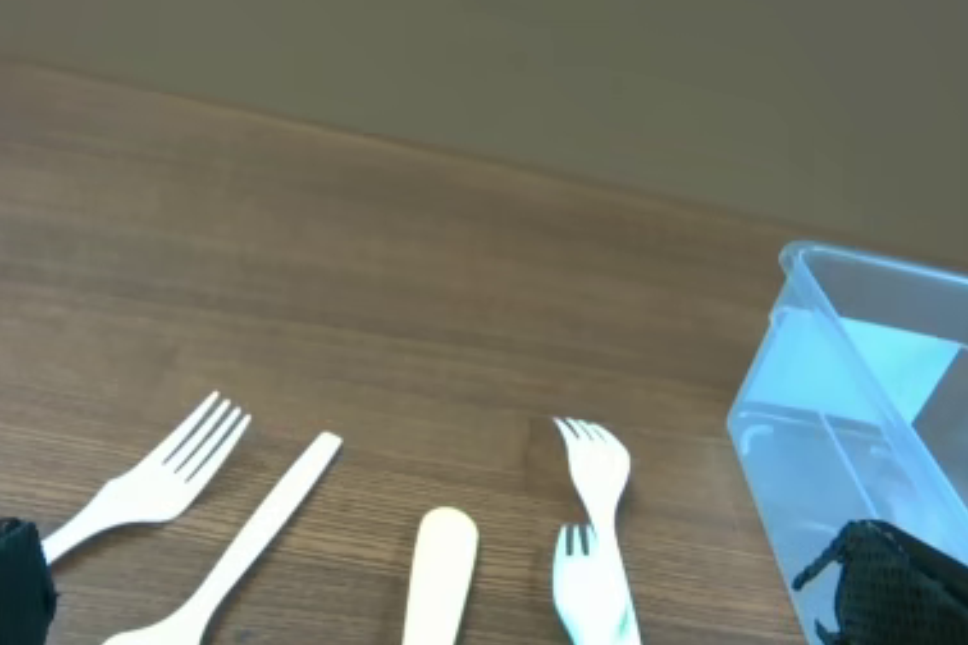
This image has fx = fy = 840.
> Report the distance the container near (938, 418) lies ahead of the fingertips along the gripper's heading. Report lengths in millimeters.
It's 271 mm.
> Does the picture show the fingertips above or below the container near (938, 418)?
The fingertips appear below the container near (938, 418) in the picture.
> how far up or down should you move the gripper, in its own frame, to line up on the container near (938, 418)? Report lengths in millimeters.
The up/down offset of the container near (938, 418) from the tool axis, in the gripper frame, is 179 mm down.
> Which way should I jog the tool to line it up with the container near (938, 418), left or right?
Looks like right.
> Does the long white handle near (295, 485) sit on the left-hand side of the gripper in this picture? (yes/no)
yes
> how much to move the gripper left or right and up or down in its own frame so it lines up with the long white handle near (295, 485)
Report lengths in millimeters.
Move the gripper 58 mm left and 143 mm down.
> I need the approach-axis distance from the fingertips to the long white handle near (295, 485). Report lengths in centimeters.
18.0 cm or so.
